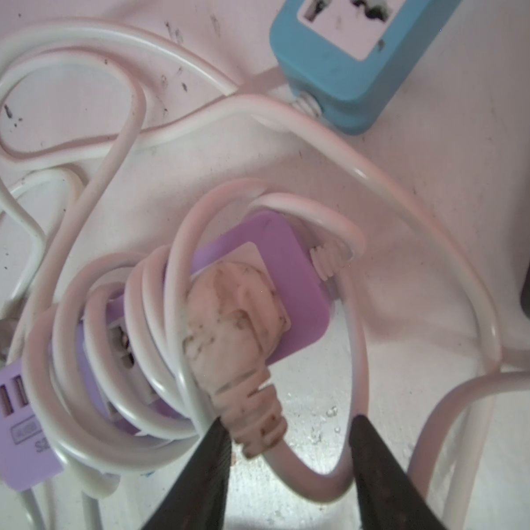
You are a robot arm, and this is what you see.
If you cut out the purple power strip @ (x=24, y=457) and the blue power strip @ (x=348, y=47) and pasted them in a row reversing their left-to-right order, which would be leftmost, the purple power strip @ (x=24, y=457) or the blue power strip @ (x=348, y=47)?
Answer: The blue power strip.
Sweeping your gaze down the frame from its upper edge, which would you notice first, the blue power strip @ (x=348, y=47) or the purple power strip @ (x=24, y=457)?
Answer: The blue power strip.
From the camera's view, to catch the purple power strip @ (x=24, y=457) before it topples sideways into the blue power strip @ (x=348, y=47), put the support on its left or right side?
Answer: Right.
